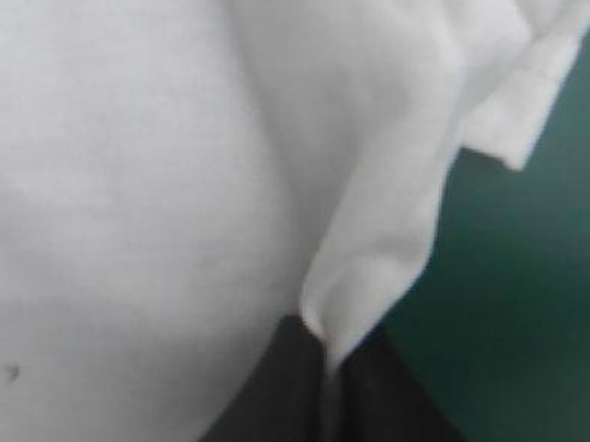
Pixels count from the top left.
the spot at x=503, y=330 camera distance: 11 centimetres
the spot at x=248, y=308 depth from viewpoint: 12 centimetres
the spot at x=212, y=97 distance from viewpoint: 11 centimetres
